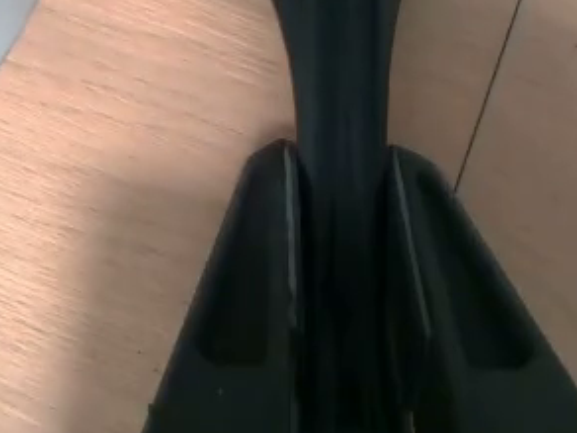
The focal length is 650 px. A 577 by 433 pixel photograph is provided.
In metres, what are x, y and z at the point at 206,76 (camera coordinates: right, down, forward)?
(-0.020, -0.035, 0.158)

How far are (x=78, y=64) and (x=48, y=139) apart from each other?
0.020 meters

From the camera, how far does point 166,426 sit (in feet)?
0.245

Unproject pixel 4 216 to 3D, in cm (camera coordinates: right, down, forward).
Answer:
(-6.6, 0.0, 15.0)

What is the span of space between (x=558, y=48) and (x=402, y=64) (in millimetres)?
43

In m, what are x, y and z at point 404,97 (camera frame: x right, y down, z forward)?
(0.029, -0.030, 0.163)

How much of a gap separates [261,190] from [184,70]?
60mm

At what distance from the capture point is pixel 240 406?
0.079 m

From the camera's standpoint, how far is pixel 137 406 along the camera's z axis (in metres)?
0.140

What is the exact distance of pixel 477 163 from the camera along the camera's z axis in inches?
6.27

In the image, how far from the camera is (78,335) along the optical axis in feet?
0.476

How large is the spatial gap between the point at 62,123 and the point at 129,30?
0.093 feet

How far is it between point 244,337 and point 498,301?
3.6 cm

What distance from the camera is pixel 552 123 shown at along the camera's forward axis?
0.163 metres

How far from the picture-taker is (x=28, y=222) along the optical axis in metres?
0.150

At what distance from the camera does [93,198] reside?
0.152 meters

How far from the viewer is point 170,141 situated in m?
0.155

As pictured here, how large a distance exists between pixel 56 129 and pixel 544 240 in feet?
0.394
